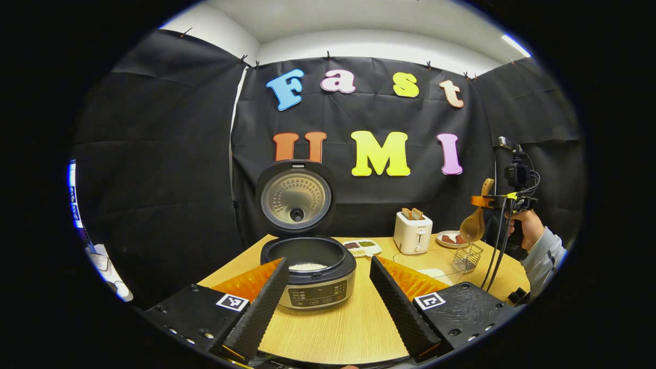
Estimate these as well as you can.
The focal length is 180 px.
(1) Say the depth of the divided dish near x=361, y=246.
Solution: 678 millimeters
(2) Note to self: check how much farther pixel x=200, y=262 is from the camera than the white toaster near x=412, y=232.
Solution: 98 millimeters
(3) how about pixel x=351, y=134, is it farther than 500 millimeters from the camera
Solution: yes
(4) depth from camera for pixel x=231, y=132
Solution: 912 millimeters
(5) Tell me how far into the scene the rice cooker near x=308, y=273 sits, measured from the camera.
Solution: 296 millimeters
